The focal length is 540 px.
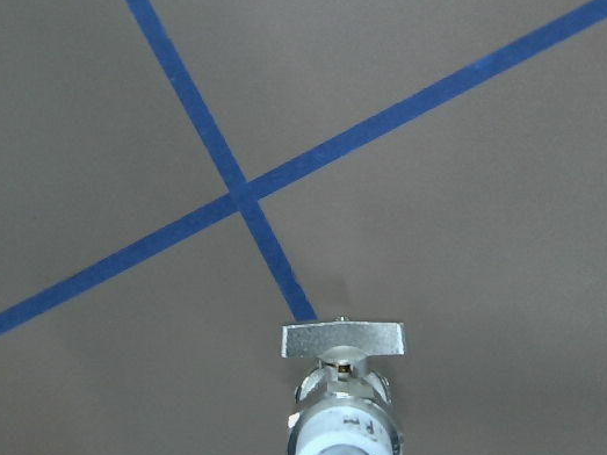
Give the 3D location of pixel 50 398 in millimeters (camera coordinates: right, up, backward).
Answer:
(-129, -88, -274)

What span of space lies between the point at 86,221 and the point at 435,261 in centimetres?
17.1

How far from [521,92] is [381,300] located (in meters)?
0.115

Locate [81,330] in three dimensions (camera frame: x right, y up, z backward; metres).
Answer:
(-0.112, -0.052, -0.270)

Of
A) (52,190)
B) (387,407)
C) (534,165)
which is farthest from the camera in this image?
(52,190)

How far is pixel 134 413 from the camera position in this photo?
271mm

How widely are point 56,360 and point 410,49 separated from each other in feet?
0.759

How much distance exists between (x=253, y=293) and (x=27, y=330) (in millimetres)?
118

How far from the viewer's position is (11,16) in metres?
0.261

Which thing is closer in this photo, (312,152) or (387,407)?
(387,407)

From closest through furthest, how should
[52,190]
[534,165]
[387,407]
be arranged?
[387,407], [534,165], [52,190]

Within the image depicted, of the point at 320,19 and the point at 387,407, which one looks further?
the point at 320,19

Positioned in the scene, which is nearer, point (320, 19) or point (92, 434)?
point (320, 19)

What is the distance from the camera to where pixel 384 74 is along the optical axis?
0.814 ft

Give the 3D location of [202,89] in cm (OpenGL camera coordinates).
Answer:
(-4.8, 6.6, -25.6)

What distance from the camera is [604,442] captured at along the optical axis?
0.828 feet

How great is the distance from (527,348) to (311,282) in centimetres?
10.6

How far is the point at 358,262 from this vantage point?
25.6cm

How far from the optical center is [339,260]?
0.256 meters

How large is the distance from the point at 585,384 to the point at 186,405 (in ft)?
0.632

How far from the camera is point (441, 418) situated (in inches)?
10.15

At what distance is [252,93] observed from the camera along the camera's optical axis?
0.834ft

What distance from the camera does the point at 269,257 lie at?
0.259m
